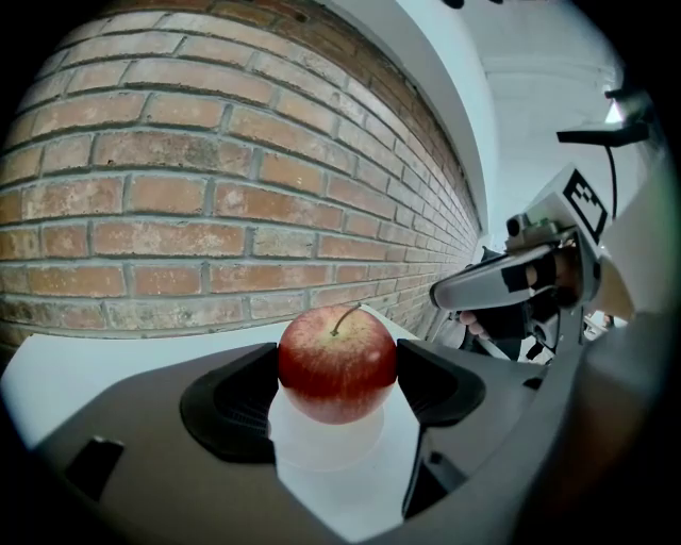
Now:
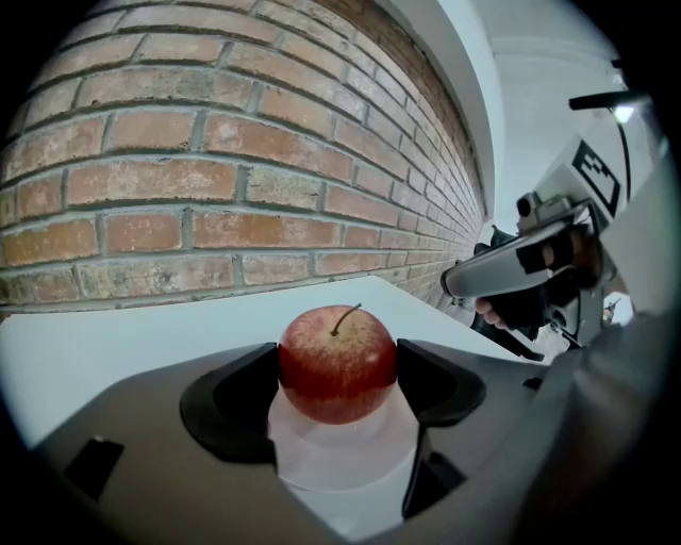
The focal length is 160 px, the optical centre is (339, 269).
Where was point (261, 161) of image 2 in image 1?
[264, 222]
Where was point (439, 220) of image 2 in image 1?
[429, 246]
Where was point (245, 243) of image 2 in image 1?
[252, 287]
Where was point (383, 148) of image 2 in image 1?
[371, 194]
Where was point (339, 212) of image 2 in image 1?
[331, 256]
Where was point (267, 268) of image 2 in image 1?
[270, 306]
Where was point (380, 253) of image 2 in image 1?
[369, 284]
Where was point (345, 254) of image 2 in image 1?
[336, 289]
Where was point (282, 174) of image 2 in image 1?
[282, 231]
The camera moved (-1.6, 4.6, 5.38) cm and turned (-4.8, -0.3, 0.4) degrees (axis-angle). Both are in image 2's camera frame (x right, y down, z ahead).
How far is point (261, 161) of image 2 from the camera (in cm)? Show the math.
Same point in image 1: (264, 222)
Lens distortion: too large to triangulate
Depth by eye ≈ 16.8 cm
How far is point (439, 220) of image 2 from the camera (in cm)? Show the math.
Same point in image 1: (429, 246)
Lens distortion: too large to triangulate
Depth by eye ≈ 60.5 cm
